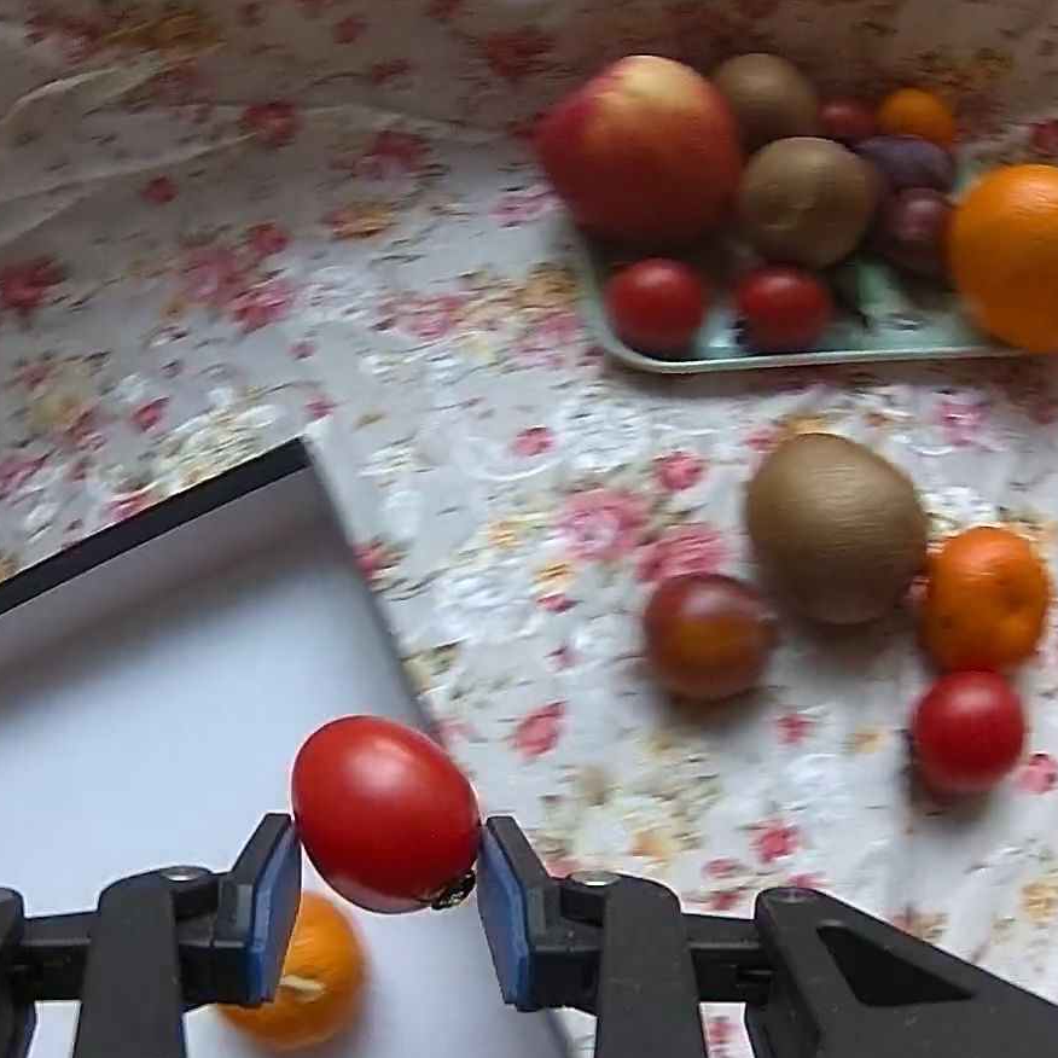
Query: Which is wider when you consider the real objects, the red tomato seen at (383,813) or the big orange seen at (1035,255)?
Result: big orange
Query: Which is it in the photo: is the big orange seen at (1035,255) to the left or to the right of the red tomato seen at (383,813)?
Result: right
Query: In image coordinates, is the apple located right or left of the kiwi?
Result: left
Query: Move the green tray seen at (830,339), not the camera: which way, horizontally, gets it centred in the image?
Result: left
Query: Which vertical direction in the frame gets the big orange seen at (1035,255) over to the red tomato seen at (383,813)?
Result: down
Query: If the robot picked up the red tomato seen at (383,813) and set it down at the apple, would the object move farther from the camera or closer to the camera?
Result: farther
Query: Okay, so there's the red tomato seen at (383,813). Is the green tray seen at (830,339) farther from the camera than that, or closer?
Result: farther
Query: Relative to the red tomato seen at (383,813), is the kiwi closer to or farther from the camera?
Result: farther
